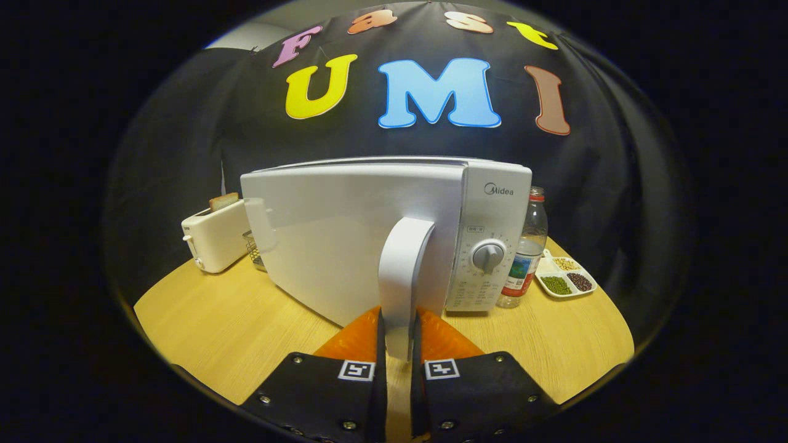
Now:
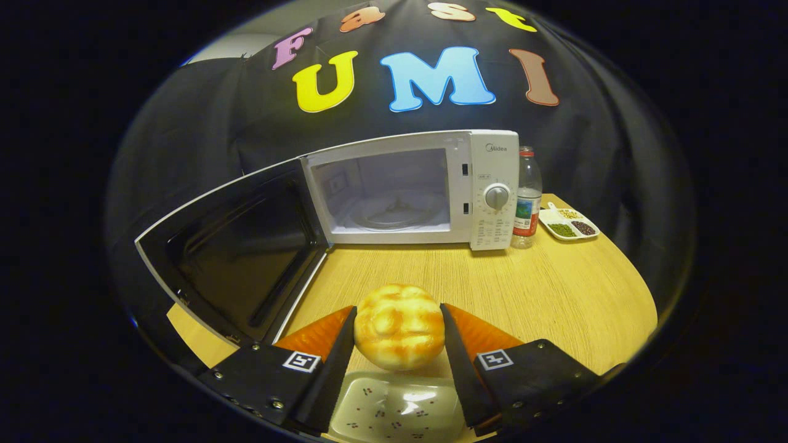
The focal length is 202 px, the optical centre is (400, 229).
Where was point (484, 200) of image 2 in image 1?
[470, 260]
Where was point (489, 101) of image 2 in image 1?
[492, 124]
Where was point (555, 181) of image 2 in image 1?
[554, 223]
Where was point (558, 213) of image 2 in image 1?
[553, 263]
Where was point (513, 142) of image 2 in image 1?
[523, 182]
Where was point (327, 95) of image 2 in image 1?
[315, 100]
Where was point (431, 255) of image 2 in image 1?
hidden
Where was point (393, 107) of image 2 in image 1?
[382, 122]
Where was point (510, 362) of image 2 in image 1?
on the gripper
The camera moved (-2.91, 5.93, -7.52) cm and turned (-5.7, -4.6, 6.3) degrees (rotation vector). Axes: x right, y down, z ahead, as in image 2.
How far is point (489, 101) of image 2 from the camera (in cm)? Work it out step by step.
Same point in image 1: (492, 124)
Lens distortion: too large to triangulate
Estimated depth ≈ 45.8 cm
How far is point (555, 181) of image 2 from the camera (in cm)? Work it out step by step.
Same point in image 1: (554, 223)
Lens distortion: too large to triangulate
Estimated depth ≈ 53.2 cm
